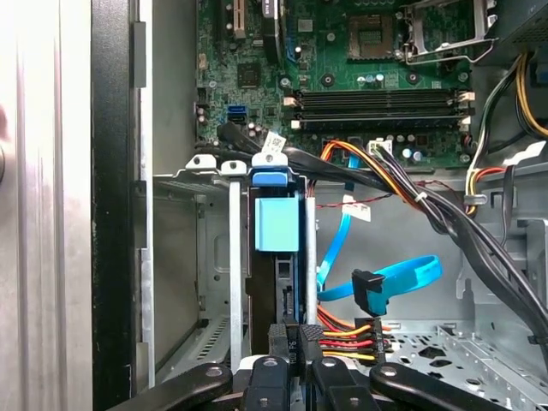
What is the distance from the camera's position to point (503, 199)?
0.231 m

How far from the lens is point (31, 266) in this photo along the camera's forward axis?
0.343 meters

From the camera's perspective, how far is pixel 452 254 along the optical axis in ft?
1.028

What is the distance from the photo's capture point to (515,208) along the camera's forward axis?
0.782ft

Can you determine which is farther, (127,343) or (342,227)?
(342,227)

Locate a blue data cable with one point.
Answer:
[394, 278]

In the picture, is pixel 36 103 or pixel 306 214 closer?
pixel 306 214

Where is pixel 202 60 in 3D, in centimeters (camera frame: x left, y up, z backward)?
(6.4, 13.7, -31.0)

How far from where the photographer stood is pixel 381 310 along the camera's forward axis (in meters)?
0.187

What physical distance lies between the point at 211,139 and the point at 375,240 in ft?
0.586

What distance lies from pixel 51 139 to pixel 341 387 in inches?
14.52

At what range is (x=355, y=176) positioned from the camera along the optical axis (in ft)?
0.810

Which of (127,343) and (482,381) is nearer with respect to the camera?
(127,343)

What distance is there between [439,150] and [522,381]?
0.183m

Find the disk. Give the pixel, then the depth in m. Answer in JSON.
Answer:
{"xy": [287, 295], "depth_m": 0.171}

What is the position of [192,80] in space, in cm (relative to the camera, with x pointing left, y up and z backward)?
(7.1, 11.4, -30.1)

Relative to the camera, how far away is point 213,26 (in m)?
0.312

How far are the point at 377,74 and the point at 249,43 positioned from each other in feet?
0.392

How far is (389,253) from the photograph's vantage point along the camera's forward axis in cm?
31.8
